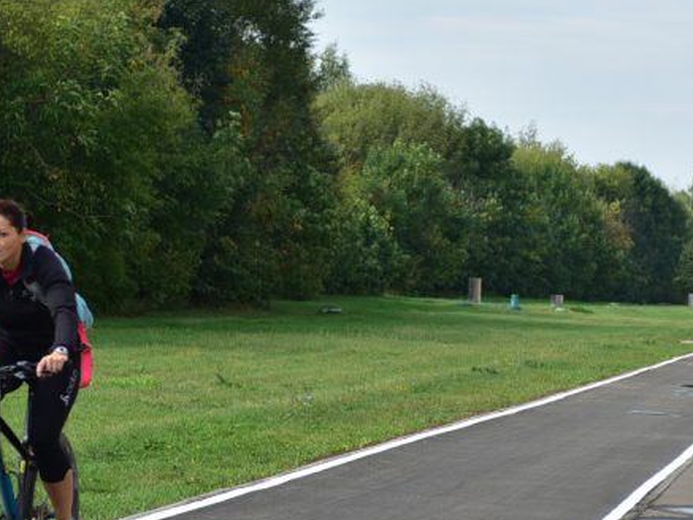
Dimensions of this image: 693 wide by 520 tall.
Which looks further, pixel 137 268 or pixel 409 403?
pixel 137 268

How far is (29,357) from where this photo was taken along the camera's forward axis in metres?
7.84

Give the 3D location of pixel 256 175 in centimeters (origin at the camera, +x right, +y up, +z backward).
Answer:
(-331, 310, -5915)

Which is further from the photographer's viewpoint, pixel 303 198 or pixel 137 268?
pixel 303 198

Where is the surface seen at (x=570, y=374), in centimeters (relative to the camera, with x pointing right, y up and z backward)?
(445, -229, -3181)

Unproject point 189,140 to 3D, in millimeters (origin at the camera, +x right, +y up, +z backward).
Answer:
(-5126, 3896, -52767)

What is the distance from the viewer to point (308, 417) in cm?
1963

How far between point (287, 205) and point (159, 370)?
33272 millimetres

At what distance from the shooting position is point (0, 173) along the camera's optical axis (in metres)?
43.9

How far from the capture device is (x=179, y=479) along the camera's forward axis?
527 inches

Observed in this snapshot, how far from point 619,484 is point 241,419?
612 cm

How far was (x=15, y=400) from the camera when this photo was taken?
20174 millimetres

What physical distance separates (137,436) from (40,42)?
29.6 meters

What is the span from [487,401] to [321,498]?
1133 centimetres

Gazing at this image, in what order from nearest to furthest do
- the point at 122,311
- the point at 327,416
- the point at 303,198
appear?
1. the point at 327,416
2. the point at 122,311
3. the point at 303,198

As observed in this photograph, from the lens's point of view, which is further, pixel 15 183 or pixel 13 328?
pixel 15 183

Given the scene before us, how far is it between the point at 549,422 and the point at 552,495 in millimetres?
7362

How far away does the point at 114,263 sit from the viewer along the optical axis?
47622 millimetres

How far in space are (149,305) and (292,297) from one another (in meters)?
18.7

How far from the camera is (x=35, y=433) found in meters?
7.75

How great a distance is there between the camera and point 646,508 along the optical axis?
493 inches

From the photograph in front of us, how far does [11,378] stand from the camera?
7540mm

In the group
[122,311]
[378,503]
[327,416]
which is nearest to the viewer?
[378,503]
